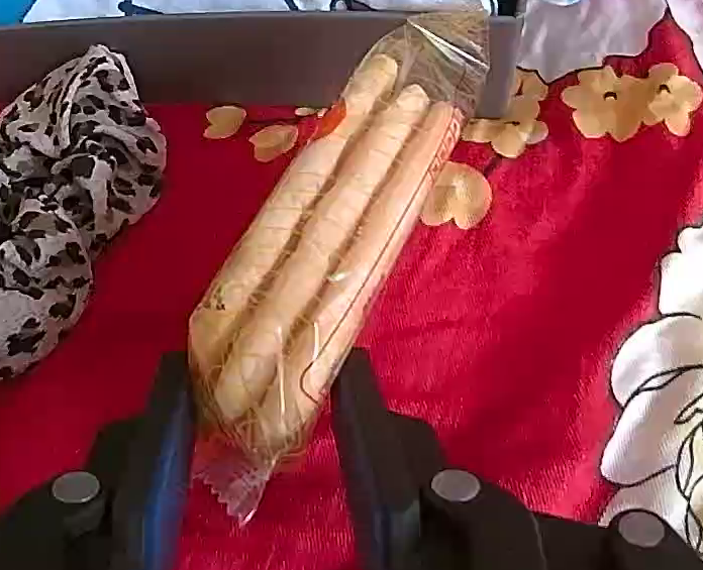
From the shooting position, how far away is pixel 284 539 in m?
0.124

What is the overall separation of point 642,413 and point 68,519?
11.4 centimetres

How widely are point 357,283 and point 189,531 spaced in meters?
0.070

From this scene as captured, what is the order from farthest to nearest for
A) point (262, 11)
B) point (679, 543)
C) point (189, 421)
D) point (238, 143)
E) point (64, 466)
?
point (238, 143), point (262, 11), point (64, 466), point (189, 421), point (679, 543)

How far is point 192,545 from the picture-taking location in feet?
0.406

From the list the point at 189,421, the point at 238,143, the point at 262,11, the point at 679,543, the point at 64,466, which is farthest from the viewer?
the point at 238,143

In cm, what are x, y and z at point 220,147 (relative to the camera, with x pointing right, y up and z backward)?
(-3.8, 4.0, -17.6)

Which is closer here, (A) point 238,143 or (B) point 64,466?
(B) point 64,466

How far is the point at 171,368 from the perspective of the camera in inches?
4.01

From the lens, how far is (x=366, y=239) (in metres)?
0.103

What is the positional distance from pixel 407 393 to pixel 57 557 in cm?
8.8

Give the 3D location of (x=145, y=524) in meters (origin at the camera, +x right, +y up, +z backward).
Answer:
(-0.026, -0.033, -0.076)

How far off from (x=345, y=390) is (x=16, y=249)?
0.089 meters

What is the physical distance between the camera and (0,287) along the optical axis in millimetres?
131

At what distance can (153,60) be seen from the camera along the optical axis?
0.169m

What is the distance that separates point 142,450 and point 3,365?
6.9cm

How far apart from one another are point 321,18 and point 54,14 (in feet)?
0.287

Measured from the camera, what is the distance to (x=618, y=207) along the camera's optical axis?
0.484 ft

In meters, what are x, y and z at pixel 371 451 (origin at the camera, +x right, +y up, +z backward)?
(0.003, -0.025, -0.093)

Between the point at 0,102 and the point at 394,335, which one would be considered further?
the point at 0,102

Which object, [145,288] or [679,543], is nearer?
[679,543]

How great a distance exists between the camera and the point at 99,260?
0.156 meters

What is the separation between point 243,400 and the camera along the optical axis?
96 mm
